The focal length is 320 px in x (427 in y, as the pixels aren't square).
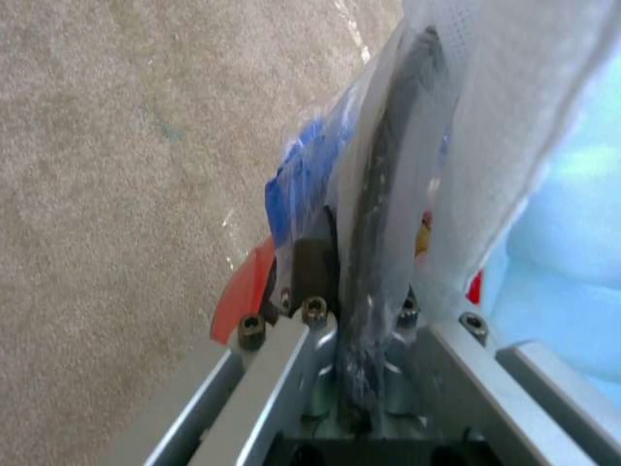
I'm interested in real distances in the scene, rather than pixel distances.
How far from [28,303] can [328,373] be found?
36.9 cm

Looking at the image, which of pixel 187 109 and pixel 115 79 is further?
pixel 187 109

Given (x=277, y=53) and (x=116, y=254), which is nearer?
(x=116, y=254)

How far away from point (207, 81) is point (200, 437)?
1.739 feet

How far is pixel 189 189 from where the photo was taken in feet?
1.493

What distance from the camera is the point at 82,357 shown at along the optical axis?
33.1 cm

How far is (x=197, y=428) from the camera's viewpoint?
0.067 metres

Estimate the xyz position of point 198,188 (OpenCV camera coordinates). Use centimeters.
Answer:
(-16.3, -4.6, 46.4)

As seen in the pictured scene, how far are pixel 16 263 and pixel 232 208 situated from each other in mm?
252

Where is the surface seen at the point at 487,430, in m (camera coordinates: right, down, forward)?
(0.037, 0.031, 0.065)

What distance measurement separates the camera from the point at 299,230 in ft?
0.422

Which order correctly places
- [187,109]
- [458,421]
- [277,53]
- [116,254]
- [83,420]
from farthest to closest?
[277,53], [187,109], [116,254], [83,420], [458,421]

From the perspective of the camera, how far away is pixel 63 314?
0.332 m

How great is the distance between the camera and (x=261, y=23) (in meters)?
0.647

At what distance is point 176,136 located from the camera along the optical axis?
1.527 feet

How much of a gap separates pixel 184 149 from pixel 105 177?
0.110 m

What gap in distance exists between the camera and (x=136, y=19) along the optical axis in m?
0.480

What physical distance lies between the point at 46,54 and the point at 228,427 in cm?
49.6

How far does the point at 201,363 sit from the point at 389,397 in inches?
2.16

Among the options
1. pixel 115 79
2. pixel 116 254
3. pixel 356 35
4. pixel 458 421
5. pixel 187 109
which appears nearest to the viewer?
pixel 458 421

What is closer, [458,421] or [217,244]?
[458,421]

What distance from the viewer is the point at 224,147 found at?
50.9 cm

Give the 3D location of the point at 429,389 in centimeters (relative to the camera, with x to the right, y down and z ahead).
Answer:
(3.2, 3.2, 8.6)
